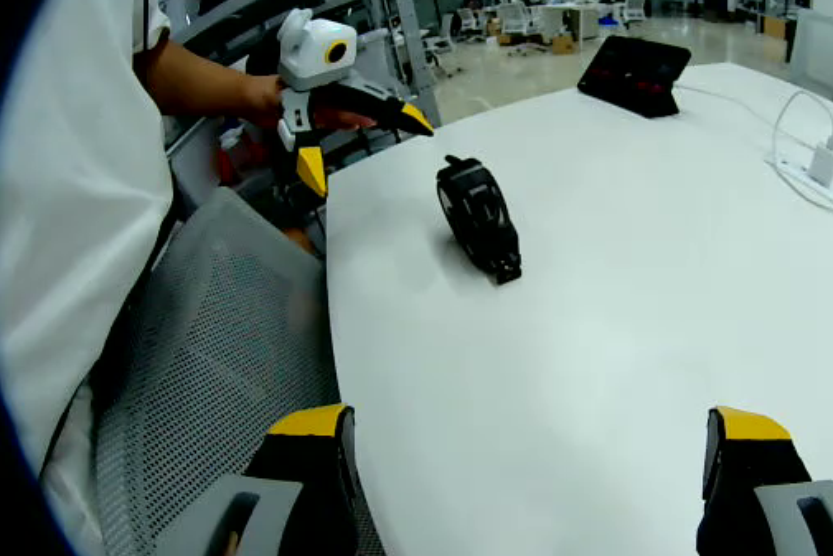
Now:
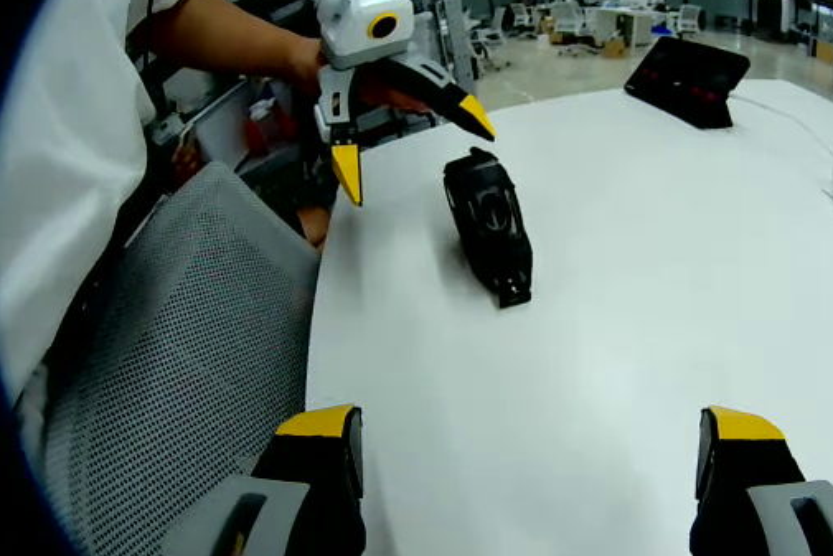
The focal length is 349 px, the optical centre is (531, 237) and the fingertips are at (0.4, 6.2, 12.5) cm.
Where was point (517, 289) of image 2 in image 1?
[510, 267]
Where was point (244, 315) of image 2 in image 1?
[266, 325]
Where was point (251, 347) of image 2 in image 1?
[278, 353]
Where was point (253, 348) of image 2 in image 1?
[280, 354]
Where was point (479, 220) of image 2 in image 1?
[473, 213]
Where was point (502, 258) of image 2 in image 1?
[494, 244]
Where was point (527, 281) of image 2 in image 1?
[517, 260]
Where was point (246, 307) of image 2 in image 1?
[266, 318]
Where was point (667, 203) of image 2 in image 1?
[625, 186]
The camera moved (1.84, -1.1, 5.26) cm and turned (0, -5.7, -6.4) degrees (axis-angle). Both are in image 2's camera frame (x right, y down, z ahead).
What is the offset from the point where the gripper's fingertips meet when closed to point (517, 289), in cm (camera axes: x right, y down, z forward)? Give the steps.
Match in image 1: (510, 267)
Lens distortion: small
Without the rotation = (510, 267) rotated by (0, 5.7, 6.4) degrees = (541, 266)
Disparity in x = 541 - 517 = 24 px
Pixels from centre = 541 - 531 = 10 px
Depth = (focal length * move right - pixels from centre * move ahead) / disparity = (349 * 1.84 - 10 * 5.26) / 24 = (642.16 - 52.6) / 24 = 589.56 / 24 = 24.6 cm
Right of the camera = (x - centre x) * depth / focal length = (517 - 531) * 24.6 / 349 = -1.0 cm
Down from the camera = (y - centre y) * depth / focal length = (289 - 237) * 24.6 / 349 = 3.7 cm
Offset = (right, down, depth) - fingertips = (-1.0, 3.7, 24.6) - (0.4, 6.2, 12.5) = (-1.4, -2.5, 12.1) cm
If I closed now, would that point be between the fingertips? no
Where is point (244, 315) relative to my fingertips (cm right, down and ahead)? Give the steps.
Match in image 1: (266, 325)
Lens distortion: too large to triangulate
Estimated depth ~ 21.1 cm
Right of the camera ~ -23.7 cm
Down from the camera ~ 6.5 cm
Offset = (right, down, depth) - fingertips = (-23.7, 6.5, 21.1) - (0.4, 6.2, 12.5) = (-24.1, 0.3, 8.6) cm
If I closed now, would that point be between the fingertips? no
